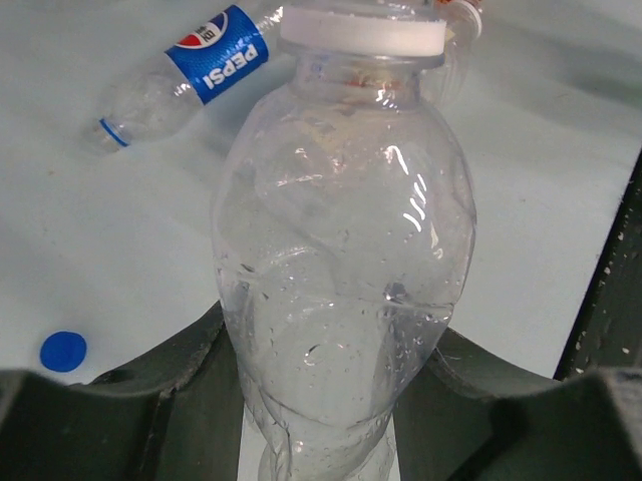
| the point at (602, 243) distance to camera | 34.2 cm |
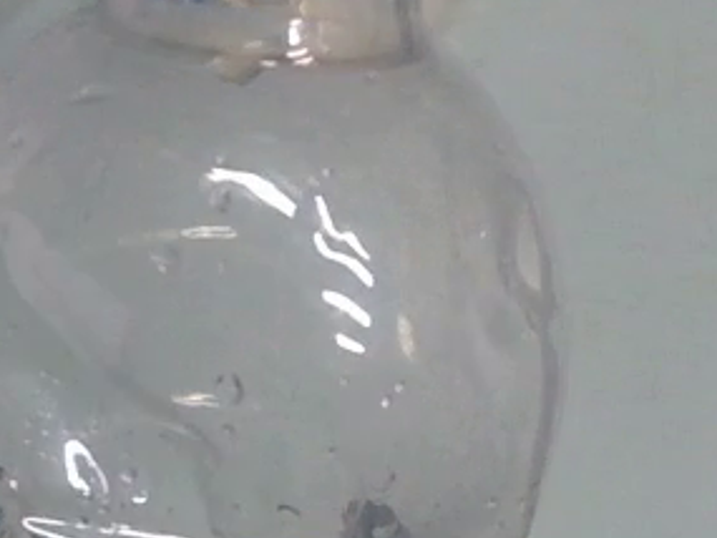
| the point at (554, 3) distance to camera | 34.2 cm |
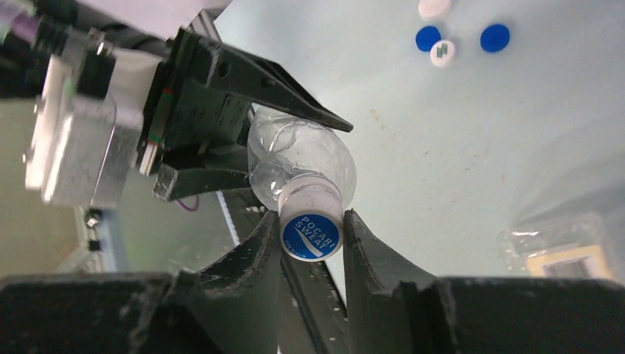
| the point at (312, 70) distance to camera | 49.9 cm |
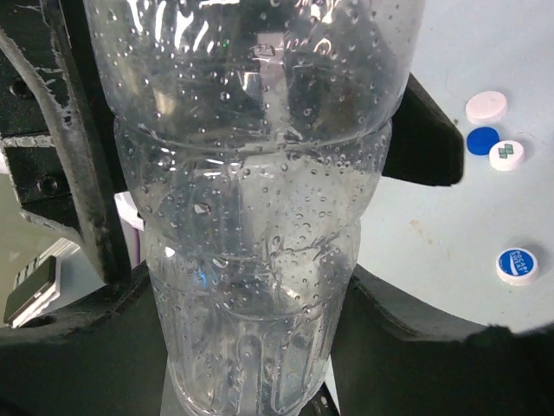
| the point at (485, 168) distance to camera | 40.2 cm |
